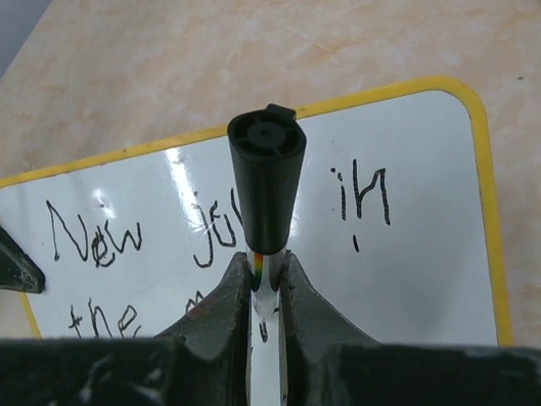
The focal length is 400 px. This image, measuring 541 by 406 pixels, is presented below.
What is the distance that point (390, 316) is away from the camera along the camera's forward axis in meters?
0.19

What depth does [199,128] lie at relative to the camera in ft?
1.39

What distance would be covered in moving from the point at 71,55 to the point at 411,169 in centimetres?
59.6

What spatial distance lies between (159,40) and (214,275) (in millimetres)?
408

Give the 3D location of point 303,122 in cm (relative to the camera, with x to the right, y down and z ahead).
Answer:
(1.5, -3.6, 18.1)

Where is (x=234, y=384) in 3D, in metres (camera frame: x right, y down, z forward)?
(-0.007, 0.036, 0.080)

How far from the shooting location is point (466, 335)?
0.18 metres

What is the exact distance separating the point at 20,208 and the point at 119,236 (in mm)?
79

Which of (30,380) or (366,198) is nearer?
(30,380)

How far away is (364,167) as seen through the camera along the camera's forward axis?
0.18 metres

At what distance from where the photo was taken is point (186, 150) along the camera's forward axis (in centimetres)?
20.7

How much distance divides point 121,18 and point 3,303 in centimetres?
41.0

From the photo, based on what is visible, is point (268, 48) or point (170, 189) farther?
point (268, 48)

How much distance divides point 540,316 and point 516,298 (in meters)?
0.02

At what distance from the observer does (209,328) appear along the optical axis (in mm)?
83

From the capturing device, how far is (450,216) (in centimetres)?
16.8

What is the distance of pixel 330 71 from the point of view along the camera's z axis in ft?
1.25

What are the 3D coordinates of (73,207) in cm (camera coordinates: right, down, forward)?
(-12.0, 0.3, 24.5)

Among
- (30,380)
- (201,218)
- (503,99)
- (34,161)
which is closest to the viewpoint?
(30,380)

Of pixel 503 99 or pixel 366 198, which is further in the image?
pixel 503 99

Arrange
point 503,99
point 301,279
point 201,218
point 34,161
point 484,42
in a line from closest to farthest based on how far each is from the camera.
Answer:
point 301,279
point 201,218
point 503,99
point 484,42
point 34,161

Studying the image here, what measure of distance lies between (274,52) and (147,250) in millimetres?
277

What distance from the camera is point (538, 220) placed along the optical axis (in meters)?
0.26
